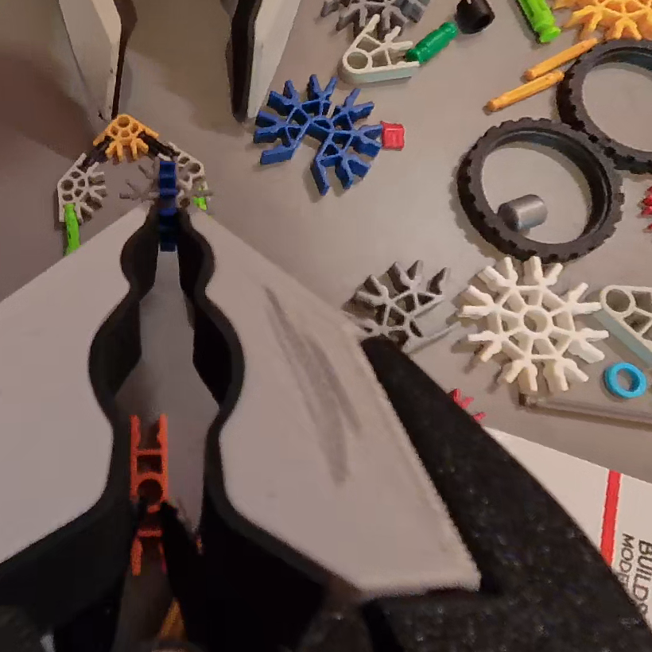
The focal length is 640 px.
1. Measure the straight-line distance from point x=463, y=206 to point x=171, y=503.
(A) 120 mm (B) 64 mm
A
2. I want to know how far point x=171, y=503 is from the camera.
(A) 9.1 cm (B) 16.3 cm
B
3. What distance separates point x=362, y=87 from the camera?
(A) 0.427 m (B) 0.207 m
B
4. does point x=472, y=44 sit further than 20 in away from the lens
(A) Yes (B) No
B
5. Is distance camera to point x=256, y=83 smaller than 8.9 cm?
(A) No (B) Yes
A
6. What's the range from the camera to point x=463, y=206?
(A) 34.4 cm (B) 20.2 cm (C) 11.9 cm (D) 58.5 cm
B
